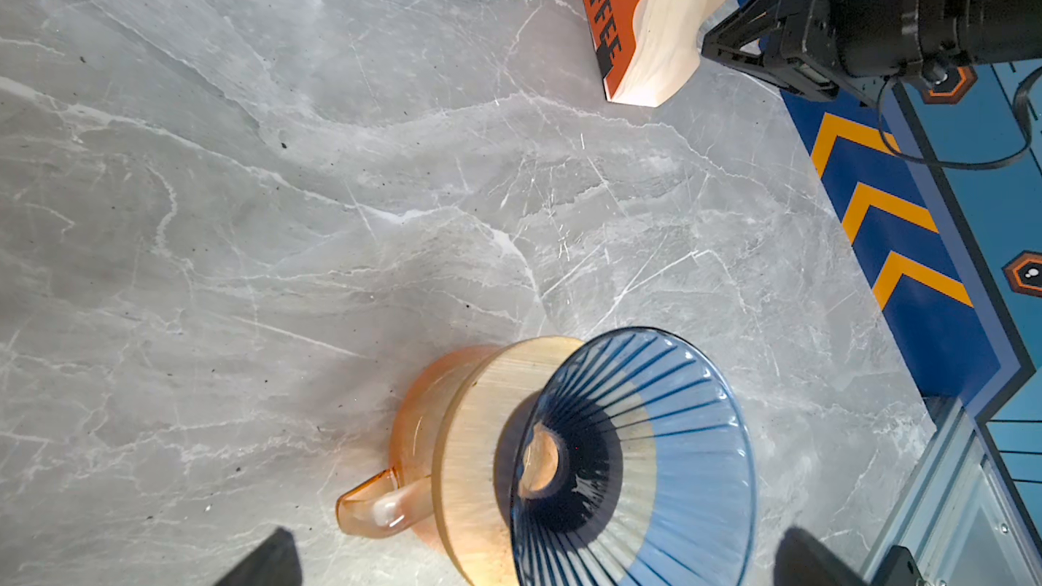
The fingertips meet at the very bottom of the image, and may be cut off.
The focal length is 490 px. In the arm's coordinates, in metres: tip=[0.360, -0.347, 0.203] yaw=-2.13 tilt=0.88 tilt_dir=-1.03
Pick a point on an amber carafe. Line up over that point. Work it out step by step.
Amber carafe: at (382, 508)
Spot straight below the gripper: (397, 499)
Error right in the picture ≈ -0.004 m
Error up in the picture ≈ -0.003 m
Picture right, in the arm's axes = (cos(yaw), sin(yaw)) = (cos(-2.13), sin(-2.13)) = (-0.531, -0.848)
Picture up, in the arm's axes = (-sin(yaw), cos(yaw)) = (0.848, -0.531)
Move = error right × picture right + error up × picture up = -0.004 × (-0.531, -0.848) + (-0.003) × (0.848, -0.531) = (0.000, 0.005) m
Goal = tip + move = (0.360, -0.347) + (0.000, 0.005) = (0.360, -0.342) m
Distance to move = √(0.000² + 0.005²) = 0.005 m
Already lined up (within 0.02 m)? 0.005 < 0.02, so yes
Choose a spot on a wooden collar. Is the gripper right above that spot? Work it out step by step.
Wooden collar: at (472, 456)
Spot straight below the gripper: (397, 499)
Error right in the picture ≈ 0.020 m
Error up in the picture ≈ 0.015 m
Picture right, in the arm's axes = (cos(yaw), sin(yaw)) = (cos(-2.13), sin(-2.13)) = (-0.531, -0.848)
Picture up, in the arm's axes = (-sin(yaw), cos(yaw)) = (0.848, -0.531)
Move = error right × picture right + error up × picture up = 0.020 × (-0.531, -0.848) + 0.015 × (0.848, -0.531) = (0.002, -0.025) m
Goal = tip + move = (0.360, -0.347) + (0.002, -0.025) = (0.362, -0.372) m
Distance to move = √(0.002² + (-0.025)²) = 0.025 m
Lined up (within 0.02 m)? 0.025 ≥ 0.02, so no
